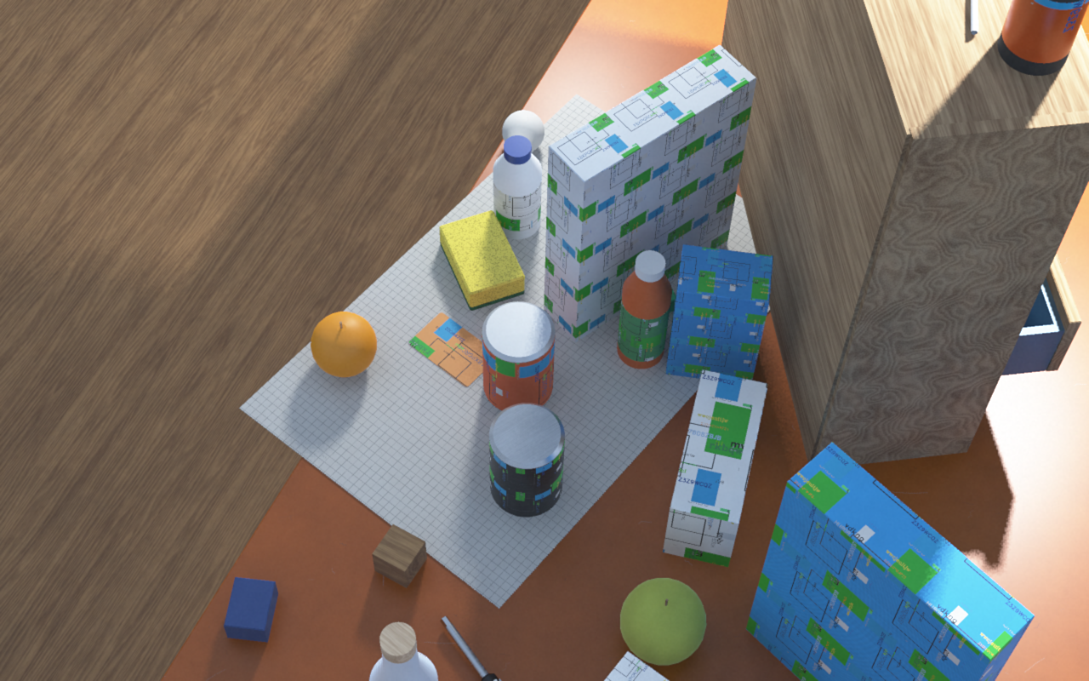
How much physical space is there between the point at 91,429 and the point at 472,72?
0.94 meters

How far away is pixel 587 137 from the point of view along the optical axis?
1.66m

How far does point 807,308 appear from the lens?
1.73 metres

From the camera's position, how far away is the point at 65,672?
2.47 m

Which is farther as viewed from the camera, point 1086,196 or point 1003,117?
point 1086,196

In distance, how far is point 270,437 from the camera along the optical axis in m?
2.69

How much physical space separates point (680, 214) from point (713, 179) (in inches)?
1.97

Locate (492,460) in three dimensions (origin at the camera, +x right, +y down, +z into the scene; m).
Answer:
(-0.051, 0.117, 1.693)

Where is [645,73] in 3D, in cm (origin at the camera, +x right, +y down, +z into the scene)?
(12.2, -32.2, 208.3)

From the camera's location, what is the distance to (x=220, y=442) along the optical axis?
8.798 ft

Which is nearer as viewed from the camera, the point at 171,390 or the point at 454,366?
the point at 454,366

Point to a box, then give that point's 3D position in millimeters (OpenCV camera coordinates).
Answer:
[715, 468], at (166, 124, 1679)

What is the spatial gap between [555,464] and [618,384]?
187 millimetres

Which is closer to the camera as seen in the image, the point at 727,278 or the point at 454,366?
the point at 727,278

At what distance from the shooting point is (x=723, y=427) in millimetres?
1704

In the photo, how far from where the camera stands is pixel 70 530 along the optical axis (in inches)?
102.14

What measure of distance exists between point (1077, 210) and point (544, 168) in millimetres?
614

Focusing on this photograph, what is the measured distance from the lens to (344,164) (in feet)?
9.79
